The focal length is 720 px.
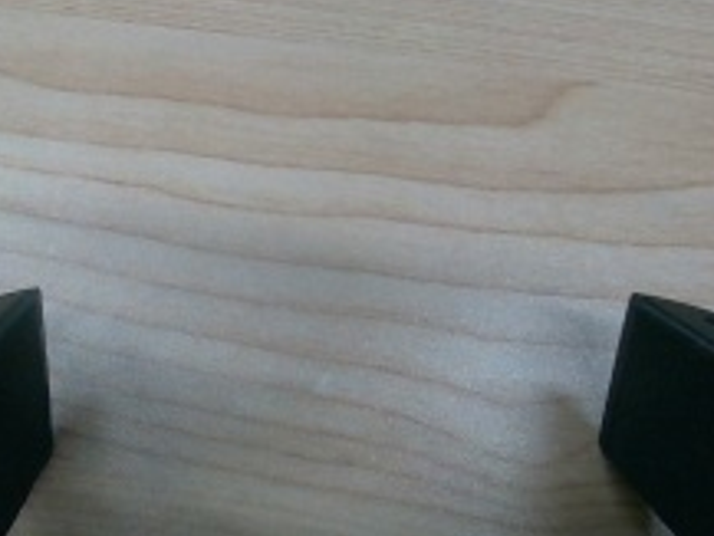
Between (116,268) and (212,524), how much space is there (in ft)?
0.165

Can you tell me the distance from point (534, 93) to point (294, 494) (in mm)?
93

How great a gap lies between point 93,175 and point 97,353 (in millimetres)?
36

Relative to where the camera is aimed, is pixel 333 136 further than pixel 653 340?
Yes

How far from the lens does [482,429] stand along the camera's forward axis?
0.419 ft

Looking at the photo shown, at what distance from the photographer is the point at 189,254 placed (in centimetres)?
13.3

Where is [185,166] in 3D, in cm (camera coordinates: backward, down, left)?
(-14.0, -2.0, 3.4)

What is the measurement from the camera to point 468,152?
147 mm

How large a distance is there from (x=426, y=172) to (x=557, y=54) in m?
0.040

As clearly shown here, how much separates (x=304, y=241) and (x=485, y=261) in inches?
1.34

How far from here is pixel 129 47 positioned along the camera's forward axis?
0.149m

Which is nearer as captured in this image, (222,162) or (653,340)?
(653,340)

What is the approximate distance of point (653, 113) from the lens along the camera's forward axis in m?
0.154

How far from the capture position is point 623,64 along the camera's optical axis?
0.158 m

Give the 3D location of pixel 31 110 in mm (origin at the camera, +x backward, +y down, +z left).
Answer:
(-141, -33, 67)

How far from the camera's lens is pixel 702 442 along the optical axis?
86 mm

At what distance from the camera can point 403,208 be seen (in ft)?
0.462

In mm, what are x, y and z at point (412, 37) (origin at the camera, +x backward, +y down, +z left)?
(-156, -48, -11)

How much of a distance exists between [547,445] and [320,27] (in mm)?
95

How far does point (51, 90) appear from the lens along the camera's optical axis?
143 mm
